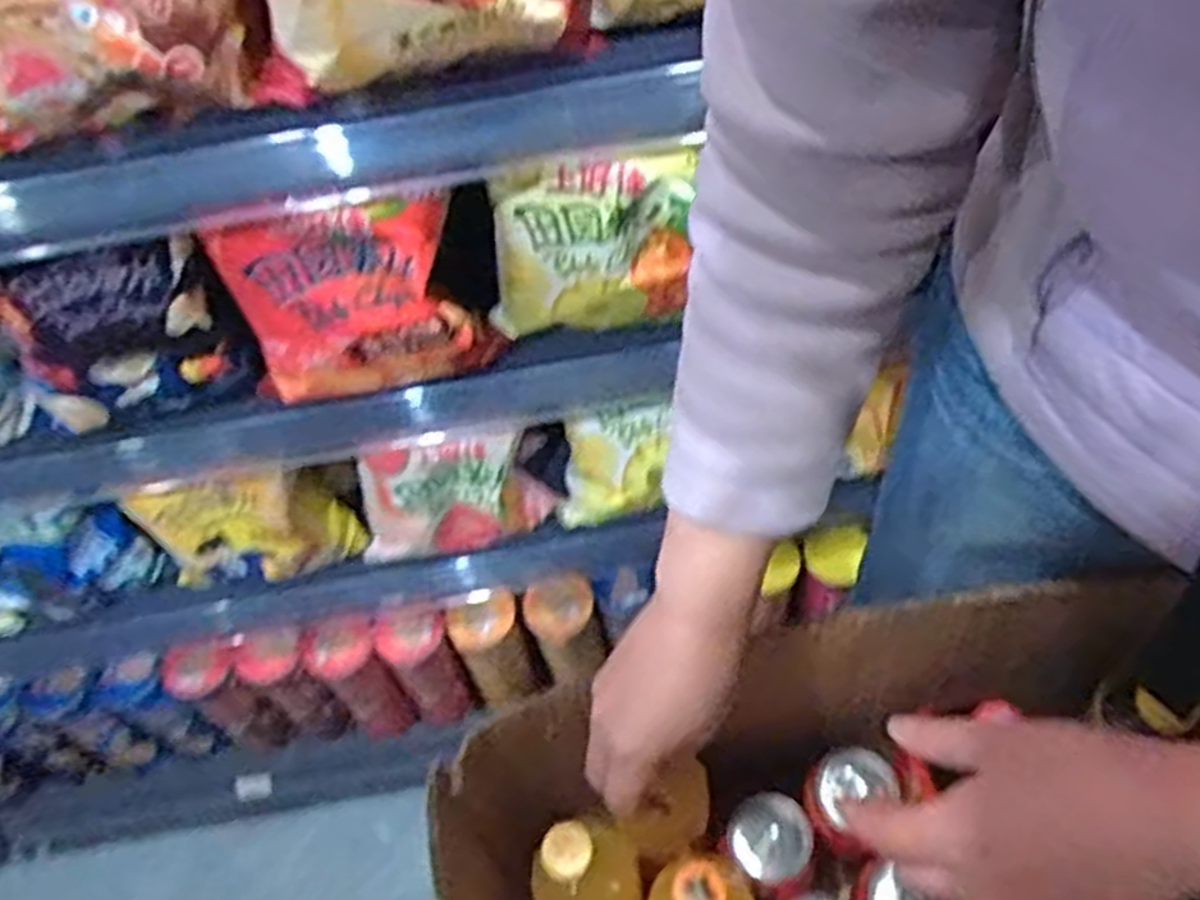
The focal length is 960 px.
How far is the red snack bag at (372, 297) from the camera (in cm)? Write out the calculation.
Opposite edges: (198, 237), (450, 191)
True span ≈ 16.0 cm
Span in the image = √((450 - 198)² + (237 - 191)²) = 256 px
Depth = focal length · true span / span in the image = 960 · 16.0 / 256 = 60.0 cm
